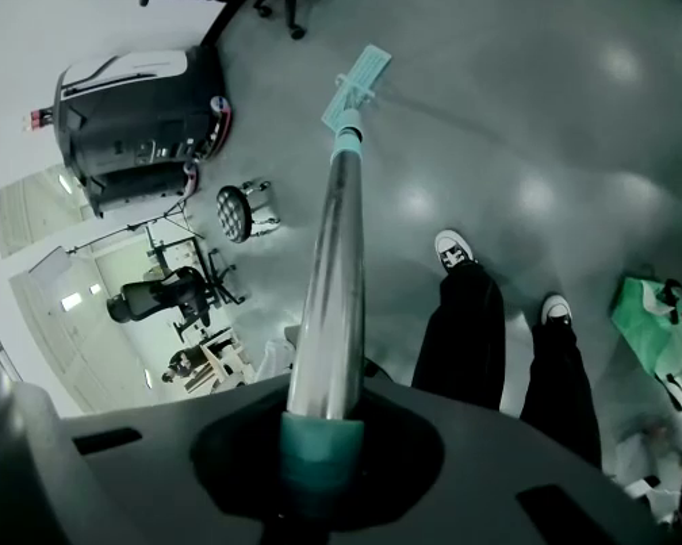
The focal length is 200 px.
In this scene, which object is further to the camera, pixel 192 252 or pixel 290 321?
pixel 192 252

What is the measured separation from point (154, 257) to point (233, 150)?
1892 mm

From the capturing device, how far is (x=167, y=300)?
4.427 ft

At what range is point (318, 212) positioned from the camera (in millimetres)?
949

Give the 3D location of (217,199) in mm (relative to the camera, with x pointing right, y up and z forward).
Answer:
(-733, 437, 1049)

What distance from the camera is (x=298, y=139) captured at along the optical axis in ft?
2.76

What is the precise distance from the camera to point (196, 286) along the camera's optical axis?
1.54 metres

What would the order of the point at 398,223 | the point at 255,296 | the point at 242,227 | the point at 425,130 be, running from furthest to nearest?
the point at 255,296
the point at 242,227
the point at 398,223
the point at 425,130

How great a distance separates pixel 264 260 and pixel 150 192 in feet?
4.42

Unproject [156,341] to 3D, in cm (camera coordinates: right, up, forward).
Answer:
(-550.3, -212.1, 460.4)

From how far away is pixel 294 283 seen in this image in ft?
4.23

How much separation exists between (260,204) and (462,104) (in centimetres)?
113.6

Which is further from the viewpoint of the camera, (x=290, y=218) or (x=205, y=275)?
(x=205, y=275)

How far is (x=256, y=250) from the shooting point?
1.42 meters

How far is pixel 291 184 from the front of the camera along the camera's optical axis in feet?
3.19

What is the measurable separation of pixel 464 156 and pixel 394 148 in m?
0.24

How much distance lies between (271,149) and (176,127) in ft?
2.05

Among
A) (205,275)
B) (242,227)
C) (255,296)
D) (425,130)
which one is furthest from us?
(205,275)

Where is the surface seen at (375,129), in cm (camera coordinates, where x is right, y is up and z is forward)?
(13.2, 51.9, 64.7)

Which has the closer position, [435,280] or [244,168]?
[435,280]

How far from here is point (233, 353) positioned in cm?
317.1

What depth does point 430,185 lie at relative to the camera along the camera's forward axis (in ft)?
2.07

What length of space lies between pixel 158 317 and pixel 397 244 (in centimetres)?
717.4
